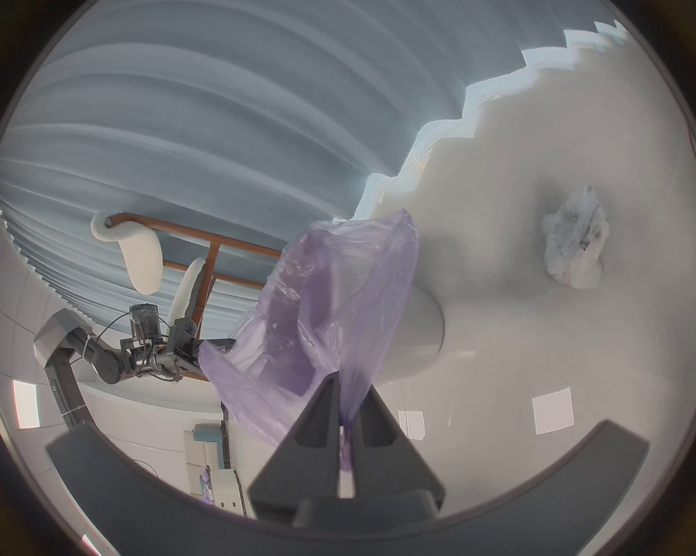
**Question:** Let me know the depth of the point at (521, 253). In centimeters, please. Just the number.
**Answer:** 22.2

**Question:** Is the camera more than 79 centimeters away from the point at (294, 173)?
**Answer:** Nope

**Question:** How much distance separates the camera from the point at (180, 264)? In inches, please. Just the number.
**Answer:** 24.8

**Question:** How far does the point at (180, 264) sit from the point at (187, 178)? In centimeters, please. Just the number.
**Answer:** 40.9

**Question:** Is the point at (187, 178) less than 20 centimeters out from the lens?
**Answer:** Nope

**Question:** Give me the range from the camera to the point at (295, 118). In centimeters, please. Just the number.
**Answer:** 36.4

